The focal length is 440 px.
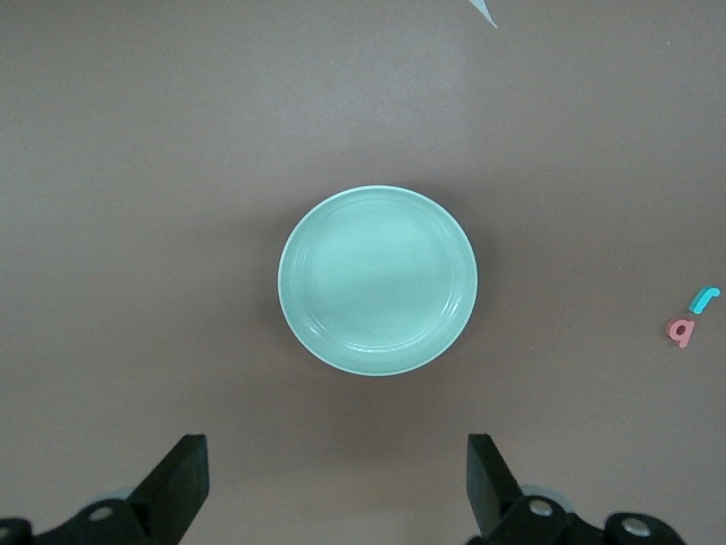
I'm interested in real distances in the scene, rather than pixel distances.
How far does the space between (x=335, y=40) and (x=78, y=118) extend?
252mm

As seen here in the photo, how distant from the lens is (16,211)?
0.43 m

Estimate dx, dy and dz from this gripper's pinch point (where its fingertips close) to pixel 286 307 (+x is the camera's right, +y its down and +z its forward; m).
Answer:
(-0.070, -0.032, 0.279)

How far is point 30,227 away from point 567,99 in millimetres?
544

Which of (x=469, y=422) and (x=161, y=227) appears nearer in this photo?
(x=161, y=227)

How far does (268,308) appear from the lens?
18.42 inches

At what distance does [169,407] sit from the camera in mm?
499

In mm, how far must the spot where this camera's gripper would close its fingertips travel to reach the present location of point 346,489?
420

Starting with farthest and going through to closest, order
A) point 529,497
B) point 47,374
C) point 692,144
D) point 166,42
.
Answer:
point 47,374 > point 692,144 > point 166,42 > point 529,497

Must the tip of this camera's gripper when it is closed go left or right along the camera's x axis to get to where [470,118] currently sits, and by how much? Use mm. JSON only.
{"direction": "right", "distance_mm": 109}

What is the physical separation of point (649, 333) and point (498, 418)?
191mm

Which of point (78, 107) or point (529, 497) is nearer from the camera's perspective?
point (529, 497)

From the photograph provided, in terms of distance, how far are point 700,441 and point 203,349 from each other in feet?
1.94

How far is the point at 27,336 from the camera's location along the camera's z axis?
1.552 feet

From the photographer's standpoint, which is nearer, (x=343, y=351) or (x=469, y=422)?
(x=343, y=351)

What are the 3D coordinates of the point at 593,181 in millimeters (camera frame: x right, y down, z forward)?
(226, -96, 435)

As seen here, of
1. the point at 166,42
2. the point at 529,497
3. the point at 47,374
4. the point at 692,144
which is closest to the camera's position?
the point at 529,497

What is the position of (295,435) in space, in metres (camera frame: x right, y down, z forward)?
(-0.083, 0.184, 0.512)

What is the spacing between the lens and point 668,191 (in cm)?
43.9

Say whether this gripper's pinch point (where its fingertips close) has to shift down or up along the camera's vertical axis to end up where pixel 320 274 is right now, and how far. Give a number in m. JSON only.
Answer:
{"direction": "up", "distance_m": 0.066}

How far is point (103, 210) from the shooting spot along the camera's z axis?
0.44 m

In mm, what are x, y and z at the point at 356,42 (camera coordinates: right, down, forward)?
(-9, -213, 397)

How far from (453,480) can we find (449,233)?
1.014 ft

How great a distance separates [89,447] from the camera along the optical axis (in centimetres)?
51.3

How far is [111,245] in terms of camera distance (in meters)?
0.45

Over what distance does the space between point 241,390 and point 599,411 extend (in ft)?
1.36

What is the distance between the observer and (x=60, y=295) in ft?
1.51
